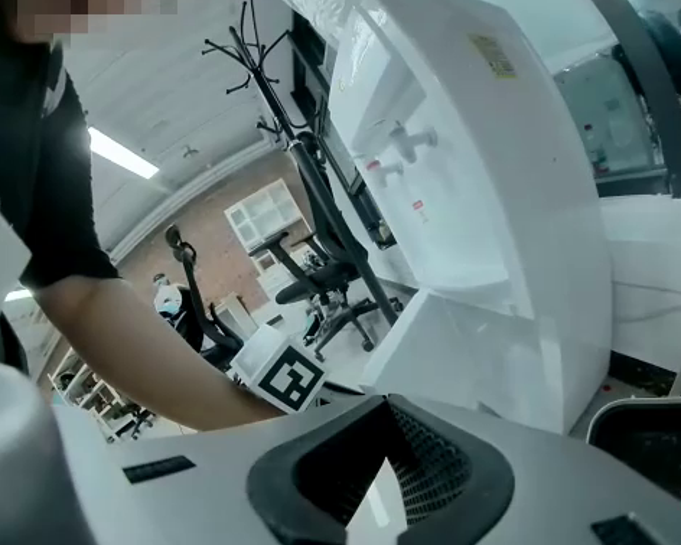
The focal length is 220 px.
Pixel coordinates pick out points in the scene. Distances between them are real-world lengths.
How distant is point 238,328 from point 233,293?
1.928ft

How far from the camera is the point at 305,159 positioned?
756 millimetres

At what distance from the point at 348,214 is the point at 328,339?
5.359 ft

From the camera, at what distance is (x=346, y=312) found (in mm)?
1390

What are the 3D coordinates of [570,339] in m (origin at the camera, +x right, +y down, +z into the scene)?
(0.346, 0.100, 0.207)

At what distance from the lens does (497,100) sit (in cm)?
16.4

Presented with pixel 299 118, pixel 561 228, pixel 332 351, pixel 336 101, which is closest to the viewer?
pixel 561 228

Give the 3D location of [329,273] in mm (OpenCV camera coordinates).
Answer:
(-61, 4, 1210)

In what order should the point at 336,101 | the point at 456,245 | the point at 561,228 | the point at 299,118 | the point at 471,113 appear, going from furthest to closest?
the point at 299,118 > the point at 336,101 > the point at 456,245 > the point at 561,228 > the point at 471,113

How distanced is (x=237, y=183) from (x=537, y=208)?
380.8 cm

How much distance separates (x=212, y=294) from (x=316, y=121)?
278.4 cm

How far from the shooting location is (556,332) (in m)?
0.199

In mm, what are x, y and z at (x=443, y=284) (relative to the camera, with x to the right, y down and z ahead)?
(167, 19, 326)

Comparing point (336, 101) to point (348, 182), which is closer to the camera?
point (336, 101)

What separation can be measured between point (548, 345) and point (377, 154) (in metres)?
0.429

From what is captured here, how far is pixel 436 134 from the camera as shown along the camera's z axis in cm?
23.3

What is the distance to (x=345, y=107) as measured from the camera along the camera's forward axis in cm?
33.5

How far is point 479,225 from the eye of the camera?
9.51 inches

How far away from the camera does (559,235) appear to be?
0.188 meters

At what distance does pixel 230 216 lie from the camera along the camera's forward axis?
3.200 meters

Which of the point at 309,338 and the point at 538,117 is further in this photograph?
the point at 309,338

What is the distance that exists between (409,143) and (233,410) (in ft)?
1.198

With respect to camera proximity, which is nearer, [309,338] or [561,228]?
[561,228]
